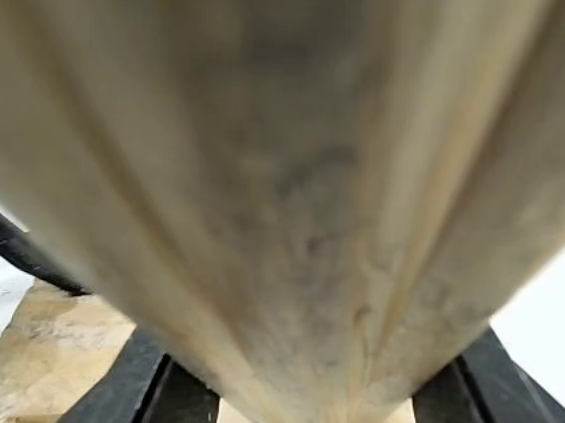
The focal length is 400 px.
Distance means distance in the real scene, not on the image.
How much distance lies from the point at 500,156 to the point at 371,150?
12 mm

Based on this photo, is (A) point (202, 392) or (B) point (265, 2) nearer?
(B) point (265, 2)

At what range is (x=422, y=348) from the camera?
0.06 metres

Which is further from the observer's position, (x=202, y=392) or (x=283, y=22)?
(x=202, y=392)

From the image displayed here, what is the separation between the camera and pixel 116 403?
0.06m

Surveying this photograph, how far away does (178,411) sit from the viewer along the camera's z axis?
6.4 cm

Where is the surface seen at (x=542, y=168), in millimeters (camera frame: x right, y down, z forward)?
(25, -4, 38)

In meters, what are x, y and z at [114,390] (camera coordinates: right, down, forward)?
(-0.026, 0.027, 0.061)

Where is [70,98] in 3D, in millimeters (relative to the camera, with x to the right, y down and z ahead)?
(-18, -9, 38)

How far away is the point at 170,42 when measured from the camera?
0.114ft

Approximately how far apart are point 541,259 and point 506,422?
0.02 m

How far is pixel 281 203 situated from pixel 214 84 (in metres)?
0.01

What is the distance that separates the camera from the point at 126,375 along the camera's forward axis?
6.3 centimetres

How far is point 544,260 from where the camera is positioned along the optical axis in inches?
1.83

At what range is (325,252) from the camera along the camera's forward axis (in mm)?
45

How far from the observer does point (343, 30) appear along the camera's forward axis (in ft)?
0.11

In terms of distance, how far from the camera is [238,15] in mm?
33

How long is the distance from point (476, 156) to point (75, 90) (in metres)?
0.04

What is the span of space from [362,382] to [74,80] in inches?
2.17
